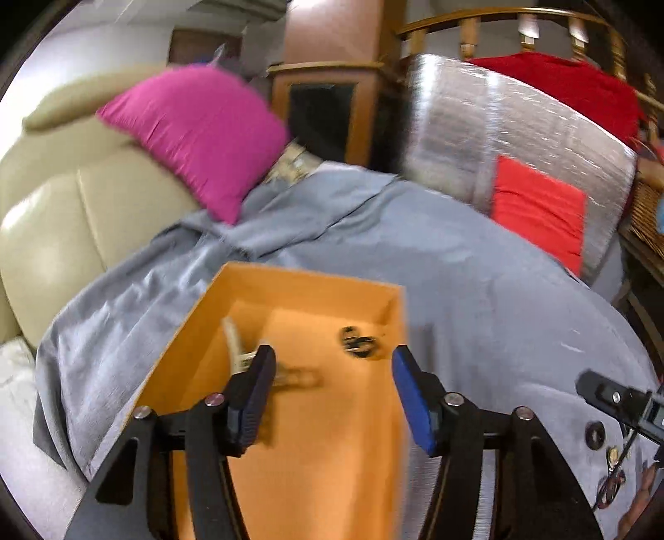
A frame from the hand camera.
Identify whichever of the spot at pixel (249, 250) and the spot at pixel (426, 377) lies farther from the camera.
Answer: spot at pixel (249, 250)
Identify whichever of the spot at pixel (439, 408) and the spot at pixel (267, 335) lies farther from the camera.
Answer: spot at pixel (267, 335)
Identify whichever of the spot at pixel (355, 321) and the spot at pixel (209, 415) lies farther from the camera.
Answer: spot at pixel (355, 321)
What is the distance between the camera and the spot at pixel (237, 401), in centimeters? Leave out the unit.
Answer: 7
